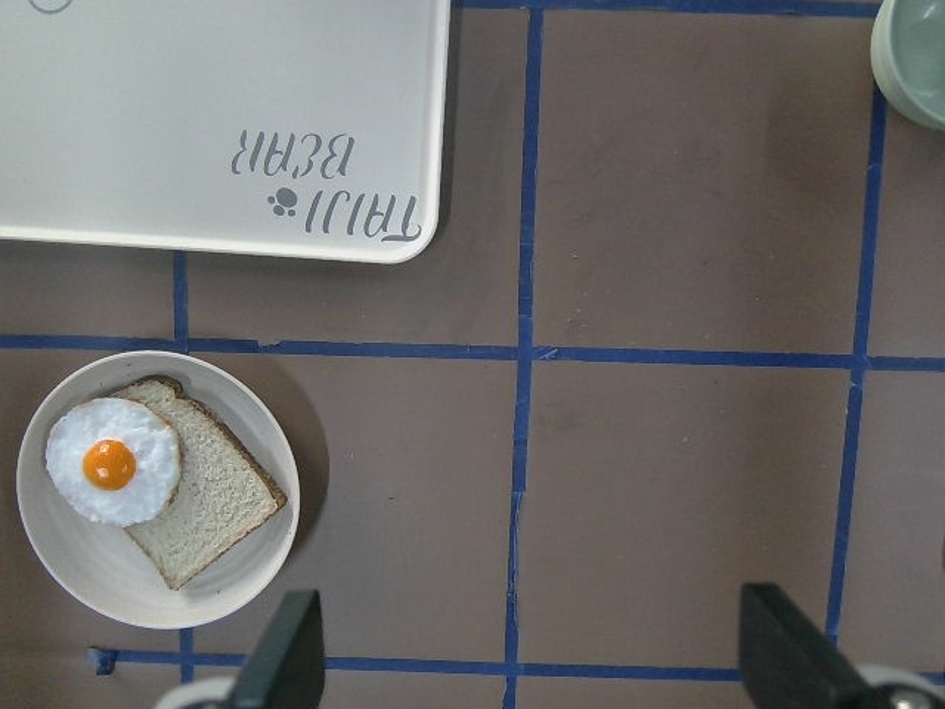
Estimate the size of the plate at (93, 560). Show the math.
True span: about 19.6 cm
Opposite edges: (18, 490), (299, 490)
Apparent span = 299 - 18 = 281 px
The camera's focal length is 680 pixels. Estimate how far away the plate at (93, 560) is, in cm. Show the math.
Distance from the camera = focal length * true span / apparent span = 680 * 19.6 / 281 = 47.4 cm
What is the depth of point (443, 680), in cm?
51.7
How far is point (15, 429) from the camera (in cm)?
49.9
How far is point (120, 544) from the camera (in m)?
0.503
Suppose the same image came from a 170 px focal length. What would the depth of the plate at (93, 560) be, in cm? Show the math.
Distance from the camera = focal length * true span / apparent span = 170 * 19.6 / 281 = 11.9 cm
